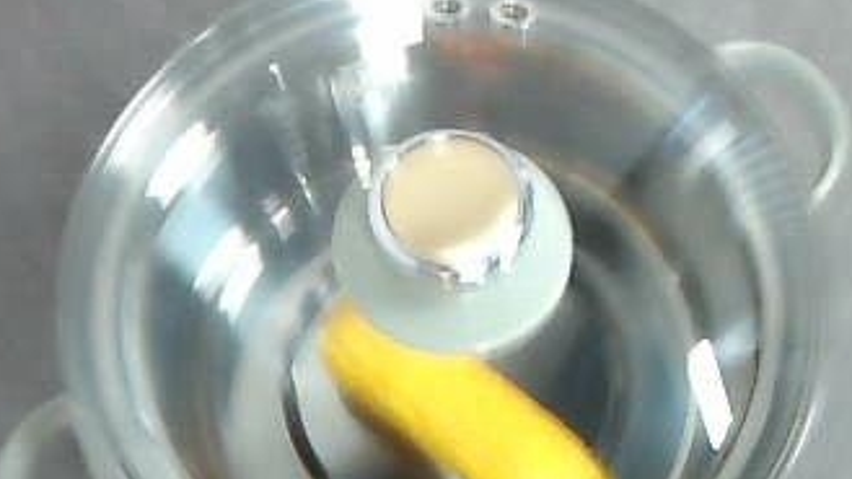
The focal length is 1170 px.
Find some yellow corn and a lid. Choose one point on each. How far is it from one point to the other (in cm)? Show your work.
Yellow corn: at (459, 420), depth ≈ 41.2 cm
Lid: at (213, 216), depth ≈ 40.6 cm
Difference across the image ≈ 11.1 cm
Depth difference = 41.2 - 40.6 = 0.6 cm
Total distance = √(difference across the image² + depth difference²) = √(11.1² + 0.6²) = 11.1 cm
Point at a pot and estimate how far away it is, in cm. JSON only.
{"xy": [187, 397], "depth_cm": 39.4}
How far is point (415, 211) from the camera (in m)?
0.32
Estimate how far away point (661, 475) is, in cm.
43.7
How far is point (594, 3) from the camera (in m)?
0.41
